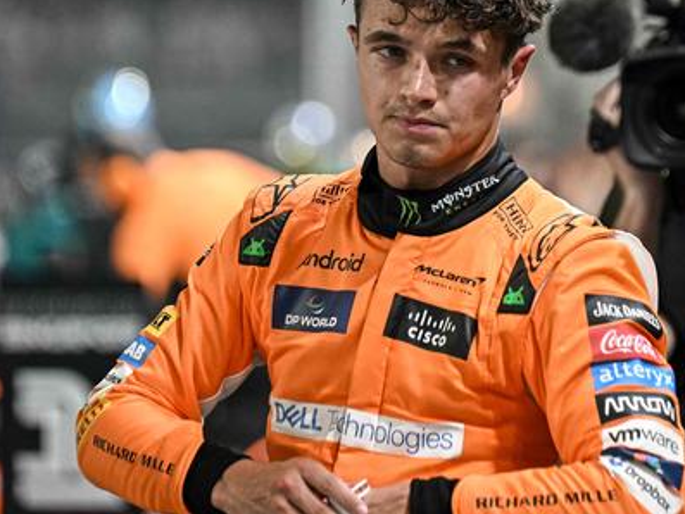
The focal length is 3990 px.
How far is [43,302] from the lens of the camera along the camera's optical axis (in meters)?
11.2

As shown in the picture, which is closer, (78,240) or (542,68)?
(78,240)

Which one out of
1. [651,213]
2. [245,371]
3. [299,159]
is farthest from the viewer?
[299,159]

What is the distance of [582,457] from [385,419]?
374 mm

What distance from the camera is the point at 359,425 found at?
5756 millimetres

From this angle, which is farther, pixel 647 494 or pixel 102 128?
pixel 102 128

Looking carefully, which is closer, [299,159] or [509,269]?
[509,269]

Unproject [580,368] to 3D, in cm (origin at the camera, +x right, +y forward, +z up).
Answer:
(33, 553, -15)

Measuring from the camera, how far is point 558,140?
29824mm

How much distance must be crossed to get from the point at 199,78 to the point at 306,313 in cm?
3981

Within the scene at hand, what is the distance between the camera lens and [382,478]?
5.68 m

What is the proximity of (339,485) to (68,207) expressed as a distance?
13.7 metres

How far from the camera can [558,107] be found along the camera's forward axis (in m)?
31.8

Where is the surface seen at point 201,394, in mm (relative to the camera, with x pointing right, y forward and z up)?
(-223, 6287, -216)

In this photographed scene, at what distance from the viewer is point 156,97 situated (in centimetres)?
4561

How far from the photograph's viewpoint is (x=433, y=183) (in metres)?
5.96

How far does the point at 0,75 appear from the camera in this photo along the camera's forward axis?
1740 inches

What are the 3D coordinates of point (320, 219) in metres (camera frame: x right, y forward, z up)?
(-0.03, 6.23, 0.06)

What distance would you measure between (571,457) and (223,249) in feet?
3.37

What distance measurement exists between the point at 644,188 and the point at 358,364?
2989mm

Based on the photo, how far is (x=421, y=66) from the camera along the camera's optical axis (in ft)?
18.9

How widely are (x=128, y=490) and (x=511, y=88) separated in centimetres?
84

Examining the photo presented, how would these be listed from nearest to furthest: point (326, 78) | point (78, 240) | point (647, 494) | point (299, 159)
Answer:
point (647, 494)
point (78, 240)
point (299, 159)
point (326, 78)
